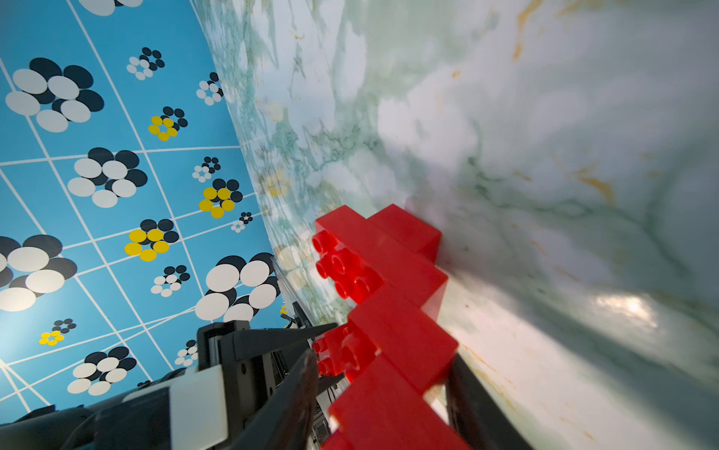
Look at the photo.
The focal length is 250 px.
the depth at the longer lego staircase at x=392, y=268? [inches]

4 in

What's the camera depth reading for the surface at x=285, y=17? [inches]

7 in

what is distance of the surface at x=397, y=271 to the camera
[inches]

4 in

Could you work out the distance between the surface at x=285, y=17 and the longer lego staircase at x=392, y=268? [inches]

7 in

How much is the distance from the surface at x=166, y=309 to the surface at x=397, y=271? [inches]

30 in

